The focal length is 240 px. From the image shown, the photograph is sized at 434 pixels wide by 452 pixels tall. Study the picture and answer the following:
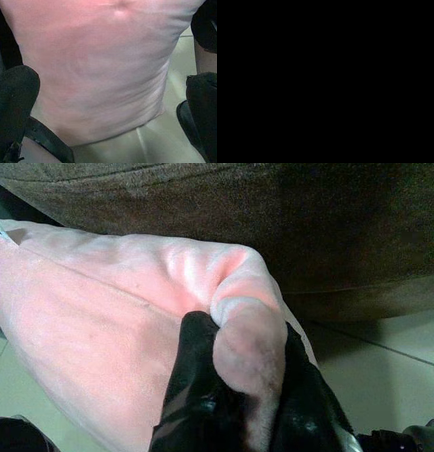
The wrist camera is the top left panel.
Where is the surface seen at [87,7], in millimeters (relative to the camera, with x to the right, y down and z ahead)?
(-25, -86, 271)

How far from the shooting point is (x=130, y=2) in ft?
0.912

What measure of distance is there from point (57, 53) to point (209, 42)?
0.762 ft

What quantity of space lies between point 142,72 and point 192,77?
0.285m

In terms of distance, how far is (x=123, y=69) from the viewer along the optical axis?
35.6 centimetres

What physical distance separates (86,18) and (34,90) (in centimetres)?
19.8

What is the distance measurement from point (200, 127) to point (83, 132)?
1.355ft

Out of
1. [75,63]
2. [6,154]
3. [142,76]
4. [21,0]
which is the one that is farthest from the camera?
[142,76]

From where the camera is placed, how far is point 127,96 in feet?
1.413

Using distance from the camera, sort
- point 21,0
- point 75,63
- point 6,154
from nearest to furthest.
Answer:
point 6,154
point 21,0
point 75,63

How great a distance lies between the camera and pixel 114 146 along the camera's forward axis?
0.584 meters

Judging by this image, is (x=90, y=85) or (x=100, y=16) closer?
(x=100, y=16)

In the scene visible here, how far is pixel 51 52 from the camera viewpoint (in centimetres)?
31.1

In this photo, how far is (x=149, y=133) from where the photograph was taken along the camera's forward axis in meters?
0.610

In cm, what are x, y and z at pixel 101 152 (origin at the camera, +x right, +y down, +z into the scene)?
(-1.8, 16.7, 57.6)

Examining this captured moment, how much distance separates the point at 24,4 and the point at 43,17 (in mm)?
26

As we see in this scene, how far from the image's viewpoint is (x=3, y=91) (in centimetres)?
7.2

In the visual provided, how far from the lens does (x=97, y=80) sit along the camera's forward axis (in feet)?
1.182

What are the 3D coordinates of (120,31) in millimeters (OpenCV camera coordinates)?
(14, -63, 298)

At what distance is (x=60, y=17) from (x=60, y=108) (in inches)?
7.36

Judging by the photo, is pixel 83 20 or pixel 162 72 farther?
pixel 162 72

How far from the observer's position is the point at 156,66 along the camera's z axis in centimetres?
38.9

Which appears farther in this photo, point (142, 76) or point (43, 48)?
point (142, 76)
